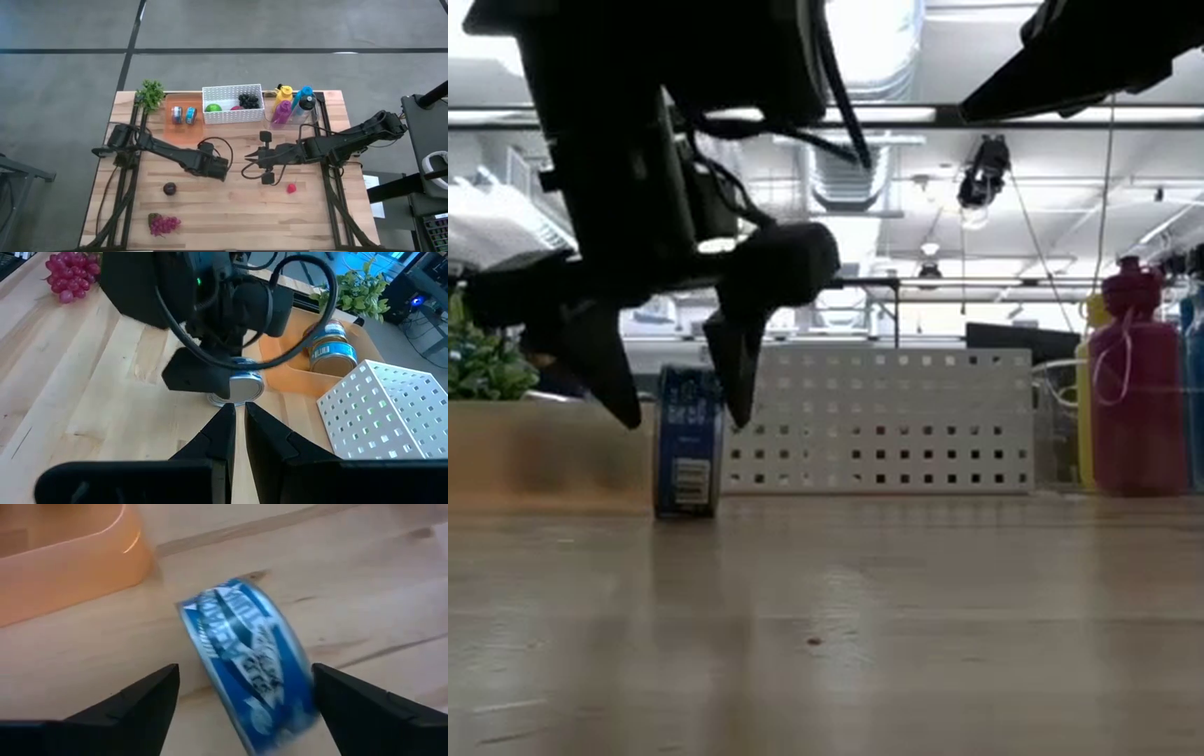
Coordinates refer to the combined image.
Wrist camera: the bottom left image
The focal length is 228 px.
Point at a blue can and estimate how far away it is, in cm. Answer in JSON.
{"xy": [246, 665], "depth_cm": 7.7}
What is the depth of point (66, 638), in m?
0.16
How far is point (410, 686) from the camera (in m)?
0.16
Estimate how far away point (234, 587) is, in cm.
9.3
